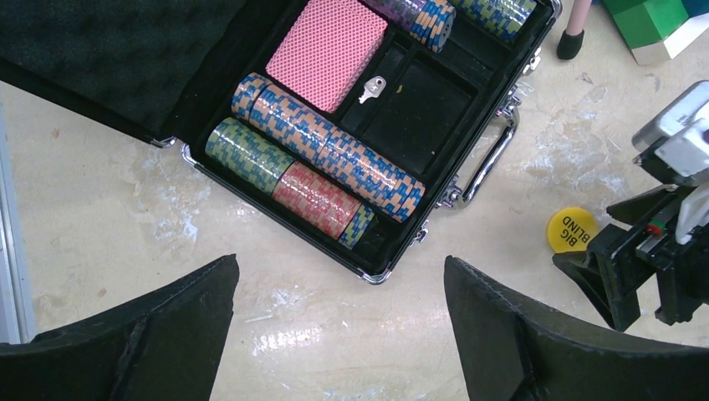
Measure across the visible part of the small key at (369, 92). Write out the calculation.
Actual size ~ 3.0 cm
Opposite edges: (362, 103), (380, 77)
Size in the image = sqrt((380 - 362)**2 + (103 - 77)**2) = 32 px
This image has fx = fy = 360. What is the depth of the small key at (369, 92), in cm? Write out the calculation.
Distance = focal length * actual size / size in the image = 360 * 3.0 / 32 = 33.8 cm
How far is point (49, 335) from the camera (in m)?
0.07
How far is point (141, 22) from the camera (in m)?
0.24
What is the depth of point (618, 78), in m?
0.35
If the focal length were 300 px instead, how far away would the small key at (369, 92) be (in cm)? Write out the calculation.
Distance = focal length * actual size / size in the image = 300 * 3.0 / 32 = 28.1 cm
